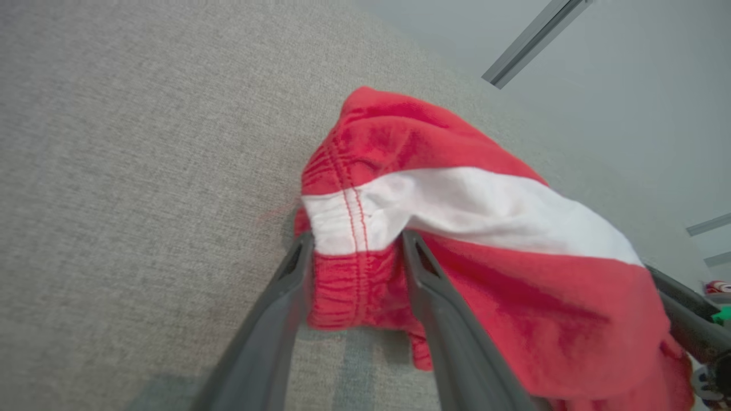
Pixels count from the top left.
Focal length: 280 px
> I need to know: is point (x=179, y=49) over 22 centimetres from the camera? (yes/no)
no
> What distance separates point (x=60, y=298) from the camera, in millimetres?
about 88 millimetres
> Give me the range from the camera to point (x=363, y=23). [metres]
about 0.266 metres
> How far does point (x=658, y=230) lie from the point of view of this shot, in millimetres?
about 369 millimetres
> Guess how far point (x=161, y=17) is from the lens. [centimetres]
about 15.8 centimetres
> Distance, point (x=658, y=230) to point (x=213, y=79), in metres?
about 0.541 metres
